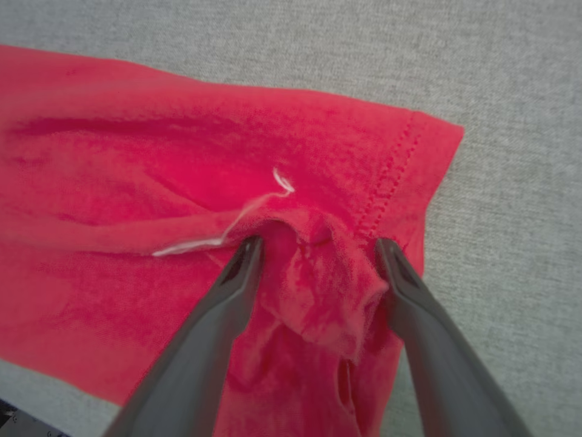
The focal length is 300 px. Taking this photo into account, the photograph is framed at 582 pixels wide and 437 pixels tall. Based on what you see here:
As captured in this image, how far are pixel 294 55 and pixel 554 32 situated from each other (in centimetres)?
10.5

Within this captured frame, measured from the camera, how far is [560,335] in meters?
0.093

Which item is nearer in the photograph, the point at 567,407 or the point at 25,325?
the point at 567,407

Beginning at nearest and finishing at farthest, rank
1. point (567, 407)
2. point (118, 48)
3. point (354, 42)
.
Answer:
1. point (567, 407)
2. point (354, 42)
3. point (118, 48)

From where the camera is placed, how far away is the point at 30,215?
5.30 inches

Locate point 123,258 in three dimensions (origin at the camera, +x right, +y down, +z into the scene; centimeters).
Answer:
(-6.8, 1.6, 12.5)

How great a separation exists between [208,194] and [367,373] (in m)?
0.087

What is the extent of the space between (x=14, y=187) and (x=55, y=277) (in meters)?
0.047

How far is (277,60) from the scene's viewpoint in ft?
0.416

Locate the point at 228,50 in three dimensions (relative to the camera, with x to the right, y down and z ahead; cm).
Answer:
(-2.8, -7.5, 13.2)

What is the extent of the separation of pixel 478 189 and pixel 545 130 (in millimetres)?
34

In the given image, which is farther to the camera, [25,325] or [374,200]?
[25,325]

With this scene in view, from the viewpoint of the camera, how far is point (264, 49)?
0.423 feet

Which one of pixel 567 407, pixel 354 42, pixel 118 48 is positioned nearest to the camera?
pixel 567 407

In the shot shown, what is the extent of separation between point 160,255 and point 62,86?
97mm

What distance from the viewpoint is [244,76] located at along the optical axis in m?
0.128

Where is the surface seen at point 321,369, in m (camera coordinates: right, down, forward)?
(0.011, 0.052, 0.101)

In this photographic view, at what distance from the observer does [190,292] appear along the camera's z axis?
0.385 feet

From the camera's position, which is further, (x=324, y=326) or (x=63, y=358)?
(x=63, y=358)

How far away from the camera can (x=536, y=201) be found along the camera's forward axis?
0.325 feet

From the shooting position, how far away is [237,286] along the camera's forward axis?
0.084m

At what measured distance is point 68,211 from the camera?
13.1cm

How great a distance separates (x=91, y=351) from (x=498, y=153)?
176 millimetres
